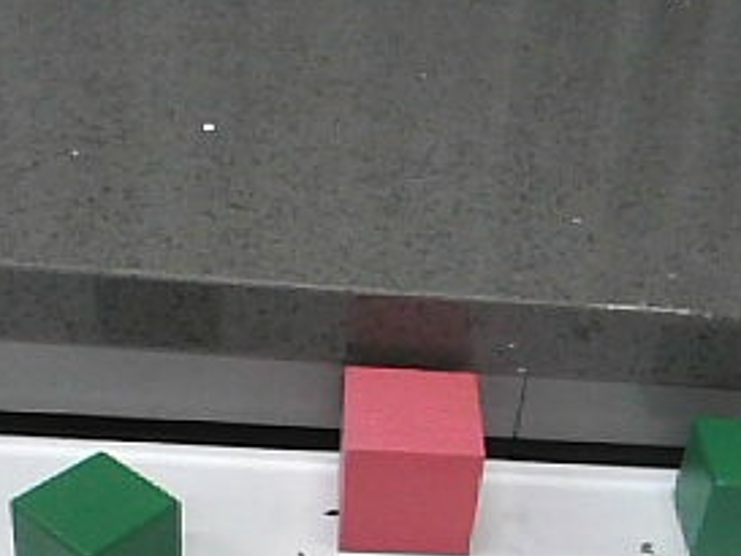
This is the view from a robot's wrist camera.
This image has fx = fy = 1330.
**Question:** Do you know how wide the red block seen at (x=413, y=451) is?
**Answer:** 5.8 centimeters

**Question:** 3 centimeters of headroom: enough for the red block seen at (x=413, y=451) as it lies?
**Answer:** no

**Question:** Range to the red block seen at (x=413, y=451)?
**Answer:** 55.6 centimeters

